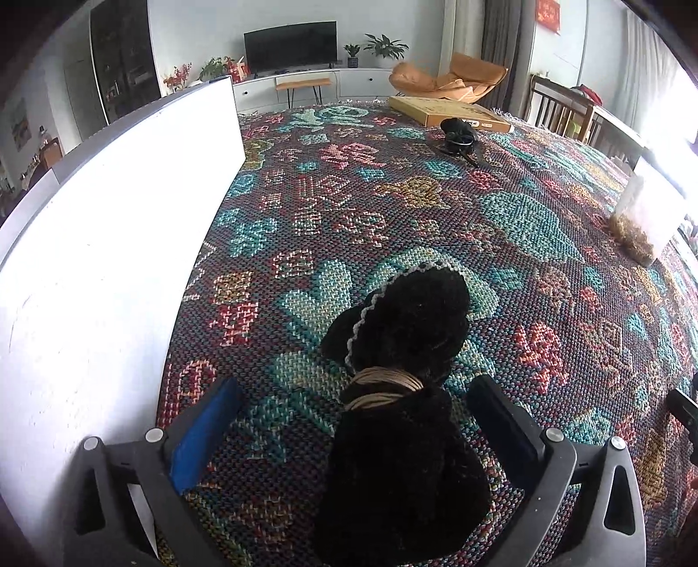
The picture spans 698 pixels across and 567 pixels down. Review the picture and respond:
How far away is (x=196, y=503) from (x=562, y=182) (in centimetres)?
45.1

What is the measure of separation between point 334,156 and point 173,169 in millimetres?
163

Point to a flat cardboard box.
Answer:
(449, 111)

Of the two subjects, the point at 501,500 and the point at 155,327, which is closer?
the point at 501,500

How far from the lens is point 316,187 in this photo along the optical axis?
0.203m

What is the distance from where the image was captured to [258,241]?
16.4cm

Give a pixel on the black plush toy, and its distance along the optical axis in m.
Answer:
(405, 392), 0.082 m

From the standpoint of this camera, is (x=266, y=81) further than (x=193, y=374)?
Yes

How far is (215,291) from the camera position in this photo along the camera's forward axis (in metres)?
0.141

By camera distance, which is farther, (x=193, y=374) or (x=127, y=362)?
(x=193, y=374)

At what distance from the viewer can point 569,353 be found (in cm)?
11.6

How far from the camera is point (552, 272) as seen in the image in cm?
15.2

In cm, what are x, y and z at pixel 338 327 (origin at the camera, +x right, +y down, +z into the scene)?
(-0.6, 1.1, 11.2)

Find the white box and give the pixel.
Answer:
(109, 244)

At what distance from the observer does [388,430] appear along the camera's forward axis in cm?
7.3

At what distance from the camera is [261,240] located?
165mm

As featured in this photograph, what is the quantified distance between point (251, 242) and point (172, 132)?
9.1cm

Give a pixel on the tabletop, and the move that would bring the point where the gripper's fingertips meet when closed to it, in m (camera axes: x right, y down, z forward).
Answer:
[501,227], offset (0.114, -0.090, 0.047)

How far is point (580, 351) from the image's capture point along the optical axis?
11.6 centimetres

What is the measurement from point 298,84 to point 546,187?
7.890ft

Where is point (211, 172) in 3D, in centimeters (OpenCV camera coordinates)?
(-10.9, -9.9, 17.0)
